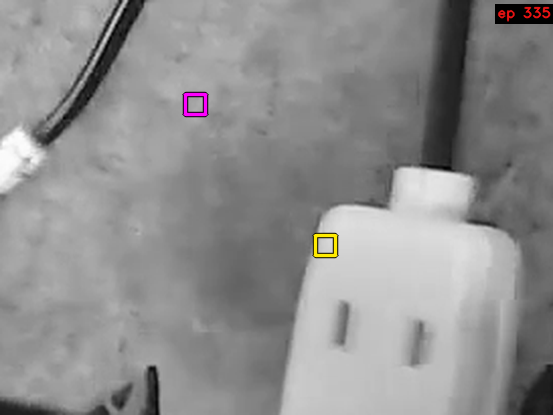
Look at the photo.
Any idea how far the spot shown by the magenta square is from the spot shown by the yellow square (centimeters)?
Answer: About 5.1 centimeters.
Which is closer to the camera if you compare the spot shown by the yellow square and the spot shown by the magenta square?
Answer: The spot shown by the yellow square.
